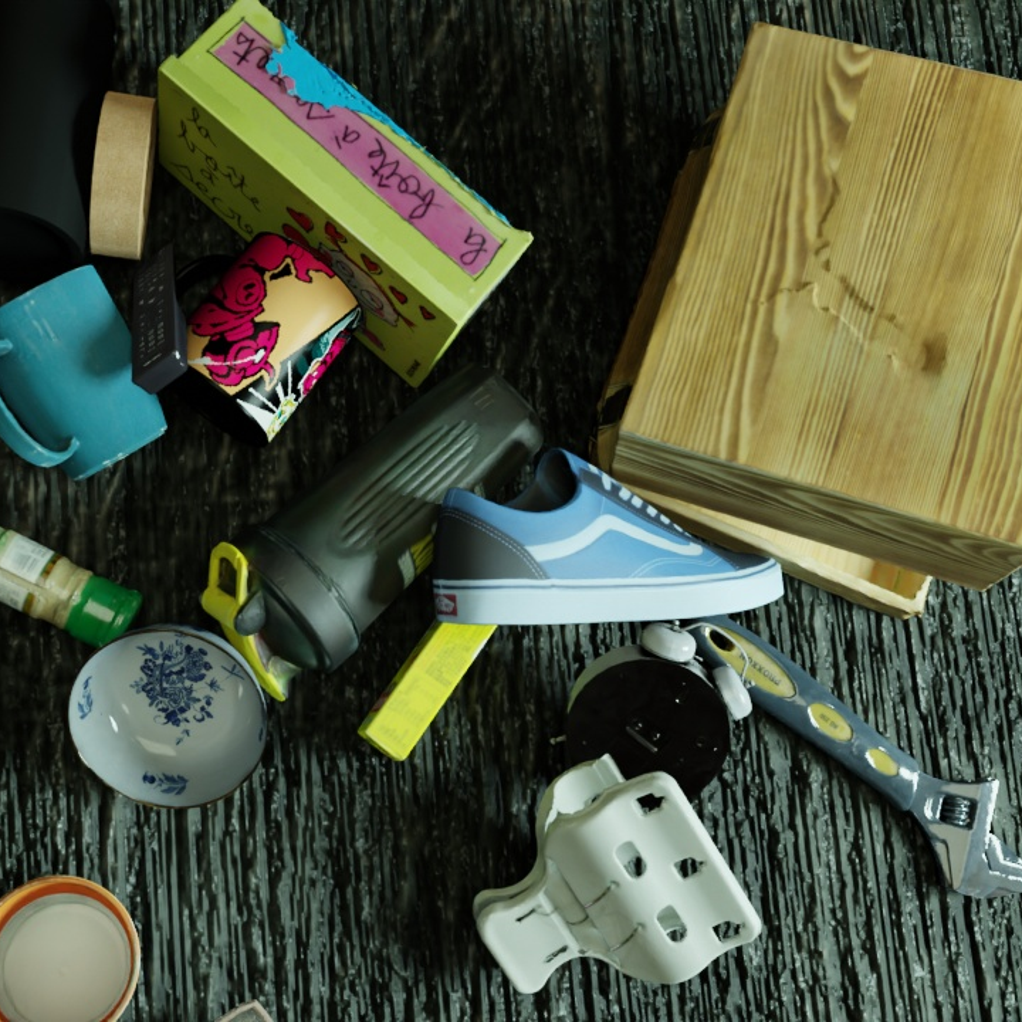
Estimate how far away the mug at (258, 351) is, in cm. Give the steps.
Edges: (322, 259), (202, 413)
True size across the view: about 11.6 cm
Size in pixels = sqrt((322 - 202)^2 + (413 - 259)^2) = 195 px
Focal length: about 1300 px
Distance = focal length * true size / size in pixels = 1300 * 11.6 / 195 = 77.3 cm
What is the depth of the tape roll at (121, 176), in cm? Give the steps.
Edges: (131, 94), (111, 257)
True size across the view: about 9.6 cm
Size in pixels = sqrt((131 - 111)^2 + (257 - 94)^2) = 164 px
Distance = focal length * true size / size in pixels = 1300 * 9.6 / 164 = 76.1 cm
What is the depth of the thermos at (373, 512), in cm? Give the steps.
Edges: (228, 640), (535, 415)
True size across the view: about 22.2 cm
Size in pixels = sqrt((535 - 228)^2 + (640 - 415)^2) = 381 px
Distance = focal length * true size / size in pixels = 1300 * 22.2 / 381 = 75.7 cm
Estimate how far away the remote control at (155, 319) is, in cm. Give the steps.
Edges: (150, 254), (157, 393)
True size across the view: about 8.0 cm
Size in pixels = sqrt((157 - 150)^2 + (393 - 254)^2) = 139 px
Distance = focal length * true size / size in pixels = 1300 * 8.0 / 139 = 74.8 cm
